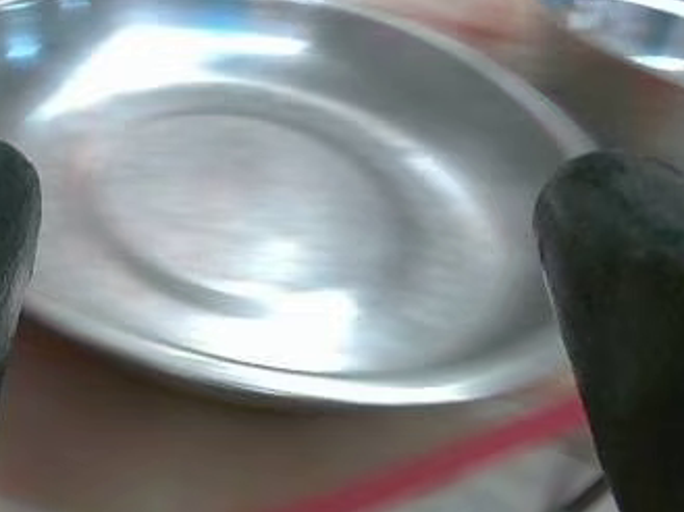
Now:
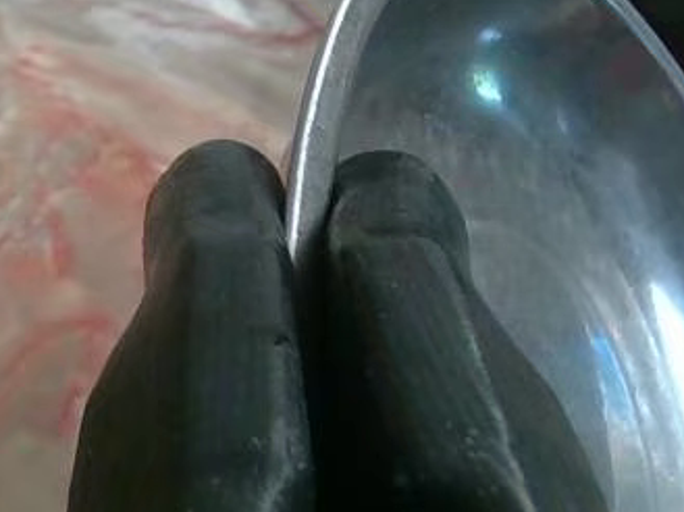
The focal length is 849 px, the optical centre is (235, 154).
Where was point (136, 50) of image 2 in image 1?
out of view
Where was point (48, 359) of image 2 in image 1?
out of view
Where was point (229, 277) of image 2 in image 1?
on the gripper
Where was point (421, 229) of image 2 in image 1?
on the gripper
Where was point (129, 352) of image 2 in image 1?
on the gripper
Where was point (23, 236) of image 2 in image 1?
out of view
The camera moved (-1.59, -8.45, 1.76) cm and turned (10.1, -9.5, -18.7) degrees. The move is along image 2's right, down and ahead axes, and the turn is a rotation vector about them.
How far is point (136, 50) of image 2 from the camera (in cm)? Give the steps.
Same point in image 1: out of view, so can't triangulate
Depth by eye ≈ 53.3 cm
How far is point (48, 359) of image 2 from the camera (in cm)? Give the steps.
Same point in image 1: out of view, so can't triangulate
Depth by eye ≈ 27.9 cm
